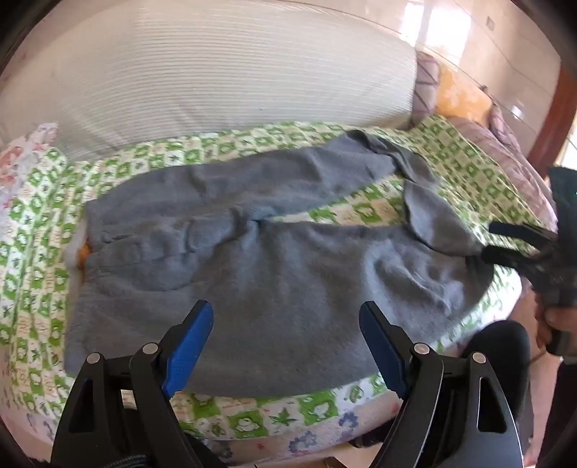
depth at point <414, 205>	33.5 cm
point <342, 289> distance from lens	25.4 cm
measured depth of point <307, 394>	18.7 cm
camera depth of point <138, 100>	35.9 cm
point <158, 160>/point <369, 122> farther from lens	Point <369, 122>
distance camera to point <346, 180>	36.4 cm
